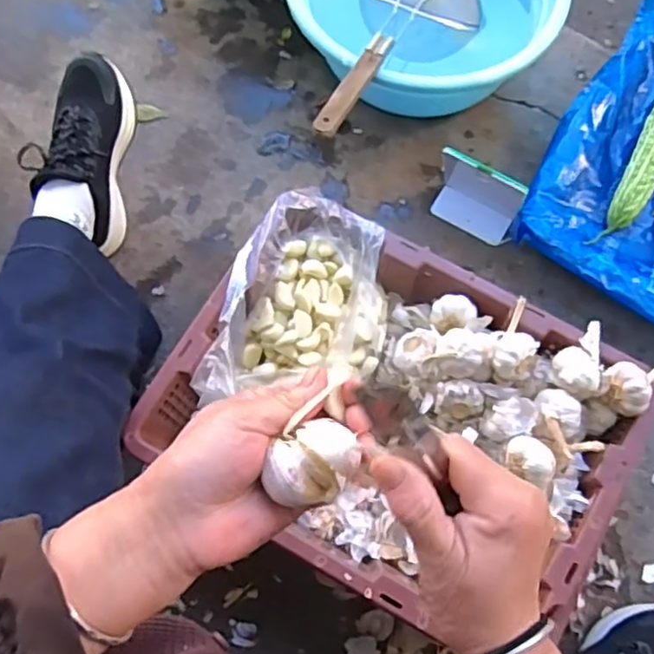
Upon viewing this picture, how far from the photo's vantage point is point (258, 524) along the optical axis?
312mm

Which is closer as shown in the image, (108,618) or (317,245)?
(108,618)

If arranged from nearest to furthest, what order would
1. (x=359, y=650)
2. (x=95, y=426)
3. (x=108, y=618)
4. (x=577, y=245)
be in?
(x=108, y=618) < (x=95, y=426) < (x=359, y=650) < (x=577, y=245)

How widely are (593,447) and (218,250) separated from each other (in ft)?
1.763

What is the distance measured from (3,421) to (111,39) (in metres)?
0.733

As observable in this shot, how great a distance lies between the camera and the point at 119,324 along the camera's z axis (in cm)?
69.6

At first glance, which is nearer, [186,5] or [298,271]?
[298,271]

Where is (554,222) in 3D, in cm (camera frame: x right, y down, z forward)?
(29.7, -13.6, 82.9)

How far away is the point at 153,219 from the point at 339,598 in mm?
552

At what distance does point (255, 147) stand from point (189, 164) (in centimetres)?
9.7

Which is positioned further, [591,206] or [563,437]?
[591,206]

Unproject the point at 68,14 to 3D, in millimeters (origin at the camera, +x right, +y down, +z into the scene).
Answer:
(-397, -480, 1018)

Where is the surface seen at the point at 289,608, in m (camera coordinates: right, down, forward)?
(-0.043, 0.326, 0.735)

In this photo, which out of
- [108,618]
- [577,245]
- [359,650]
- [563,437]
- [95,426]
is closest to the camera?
[108,618]

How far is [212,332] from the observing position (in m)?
0.679

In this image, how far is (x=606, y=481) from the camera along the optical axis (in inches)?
24.59

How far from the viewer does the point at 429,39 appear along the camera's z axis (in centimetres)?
95.7

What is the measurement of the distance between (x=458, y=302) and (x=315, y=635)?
411 millimetres

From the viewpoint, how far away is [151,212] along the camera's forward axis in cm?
90.0

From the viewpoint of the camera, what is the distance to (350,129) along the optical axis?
3.122 feet

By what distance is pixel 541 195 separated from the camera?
841mm

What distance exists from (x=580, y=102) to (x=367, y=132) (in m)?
0.302

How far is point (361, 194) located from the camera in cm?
90.9
